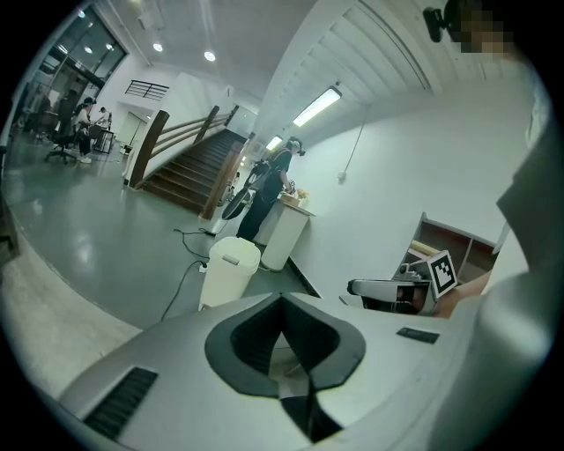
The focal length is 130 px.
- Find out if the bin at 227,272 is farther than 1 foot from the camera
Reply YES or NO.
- YES
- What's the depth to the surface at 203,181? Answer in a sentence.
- The surface at 203,181 is at a depth of 8.2 feet.
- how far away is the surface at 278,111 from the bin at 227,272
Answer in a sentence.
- Going straight from the bin at 227,272 to the surface at 278,111 covers 11.1 feet.
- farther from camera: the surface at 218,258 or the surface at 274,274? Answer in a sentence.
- Seen from the camera, of the surface at 218,258 and the surface at 274,274 the further one is the surface at 274,274.
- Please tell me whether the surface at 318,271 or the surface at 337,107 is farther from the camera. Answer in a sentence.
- Checking the surface at 318,271 against the surface at 337,107, the farther from the camera turns out to be the surface at 337,107.
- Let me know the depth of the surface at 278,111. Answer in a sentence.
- The camera is separated from the surface at 278,111 by 8.0 feet.
